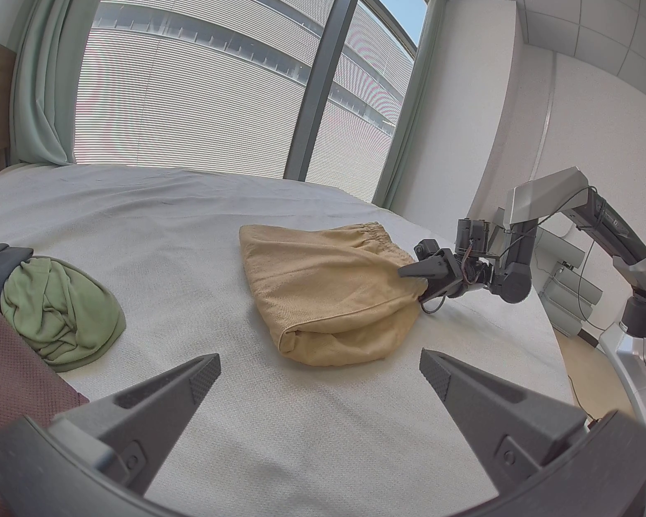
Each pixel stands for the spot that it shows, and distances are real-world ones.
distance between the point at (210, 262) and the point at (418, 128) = 2.2 m
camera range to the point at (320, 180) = 1.6 m
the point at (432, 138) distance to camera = 1.7 m
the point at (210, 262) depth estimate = 0.3 m
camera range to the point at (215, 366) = 0.1 m
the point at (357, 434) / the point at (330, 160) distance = 1.7 m
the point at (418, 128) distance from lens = 1.8 m
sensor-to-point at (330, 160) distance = 1.5 m
